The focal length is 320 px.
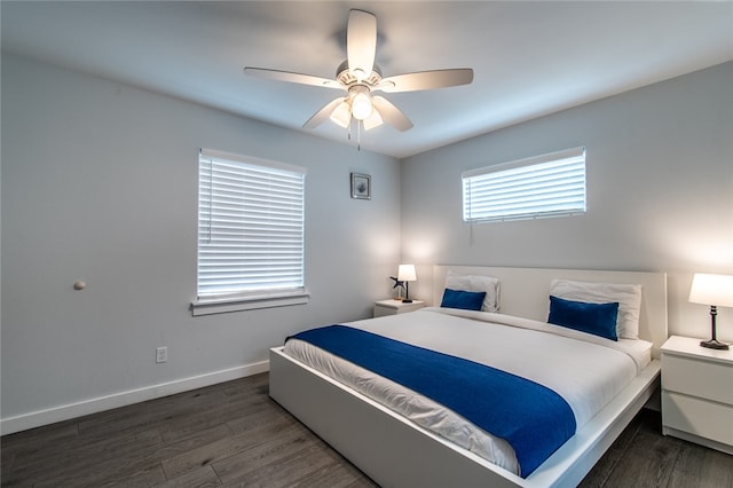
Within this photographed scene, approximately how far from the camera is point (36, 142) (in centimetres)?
229

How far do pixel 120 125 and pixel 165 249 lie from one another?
1.04m

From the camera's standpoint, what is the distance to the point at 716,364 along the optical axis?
2.00 m

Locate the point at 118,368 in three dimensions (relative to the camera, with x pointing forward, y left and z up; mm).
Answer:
(2576, 1970, -987)

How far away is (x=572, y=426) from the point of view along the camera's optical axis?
4.89 ft

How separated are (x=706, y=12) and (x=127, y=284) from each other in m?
4.25

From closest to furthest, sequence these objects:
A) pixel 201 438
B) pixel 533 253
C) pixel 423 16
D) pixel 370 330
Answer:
pixel 423 16
pixel 201 438
pixel 370 330
pixel 533 253

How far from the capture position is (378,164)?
4449 millimetres

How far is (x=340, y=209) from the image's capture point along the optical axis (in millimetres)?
3986

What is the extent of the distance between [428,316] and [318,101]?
2.28m

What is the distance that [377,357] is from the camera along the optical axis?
2.06 metres

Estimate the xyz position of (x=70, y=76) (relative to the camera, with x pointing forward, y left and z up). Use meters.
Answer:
(2.41, 2.20, 1.25)

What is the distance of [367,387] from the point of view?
73.9 inches

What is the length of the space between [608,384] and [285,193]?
10.3 feet

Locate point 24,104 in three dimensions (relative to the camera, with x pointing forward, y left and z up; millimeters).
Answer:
(2256, 2379, 968)

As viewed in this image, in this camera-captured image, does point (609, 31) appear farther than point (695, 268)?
No

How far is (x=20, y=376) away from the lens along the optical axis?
2.23 meters

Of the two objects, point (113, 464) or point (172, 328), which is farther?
point (172, 328)

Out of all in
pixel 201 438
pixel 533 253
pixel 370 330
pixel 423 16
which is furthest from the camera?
pixel 533 253

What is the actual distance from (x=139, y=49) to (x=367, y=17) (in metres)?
1.66

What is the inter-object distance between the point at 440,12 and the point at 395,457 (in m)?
2.39

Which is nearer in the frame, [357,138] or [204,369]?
[204,369]

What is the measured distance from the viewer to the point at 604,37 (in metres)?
2.03
